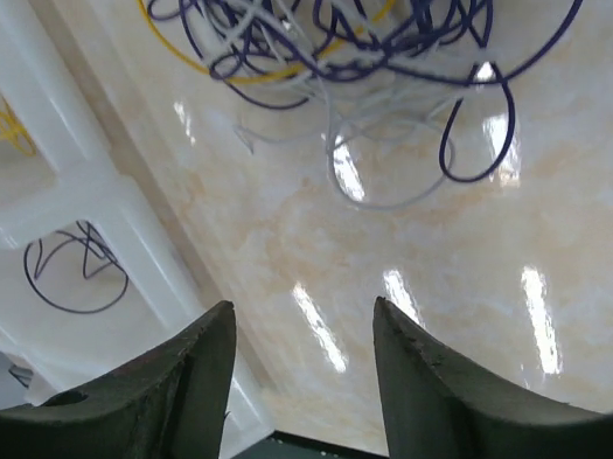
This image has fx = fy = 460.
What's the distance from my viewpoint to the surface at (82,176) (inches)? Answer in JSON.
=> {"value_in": 9.7}
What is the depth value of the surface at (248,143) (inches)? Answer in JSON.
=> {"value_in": 9.3}
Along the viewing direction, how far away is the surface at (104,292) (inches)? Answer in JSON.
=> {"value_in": 15.1}
